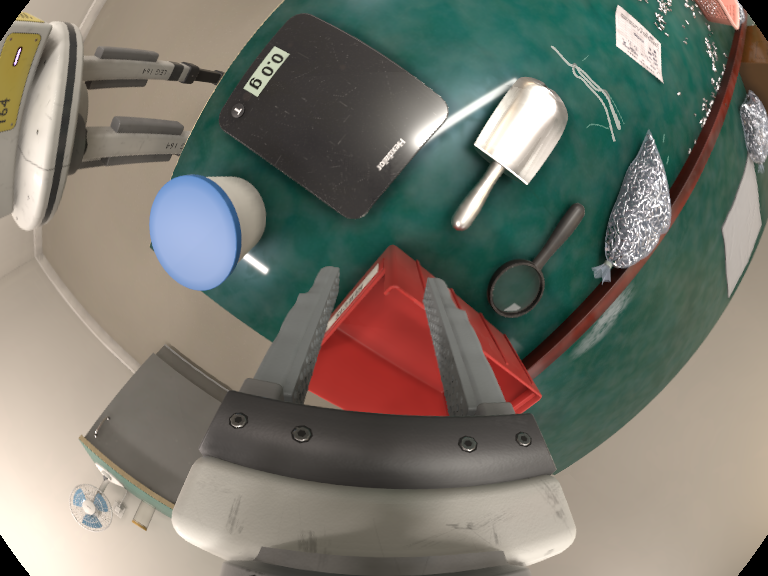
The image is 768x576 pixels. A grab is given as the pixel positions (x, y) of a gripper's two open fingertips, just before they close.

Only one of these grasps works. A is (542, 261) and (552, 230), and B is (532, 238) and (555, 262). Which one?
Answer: B

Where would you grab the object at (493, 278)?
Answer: [[531, 247], [548, 275]]

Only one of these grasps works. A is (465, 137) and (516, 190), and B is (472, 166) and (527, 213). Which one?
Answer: A

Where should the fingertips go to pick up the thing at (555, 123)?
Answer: [[464, 136], [520, 188]]

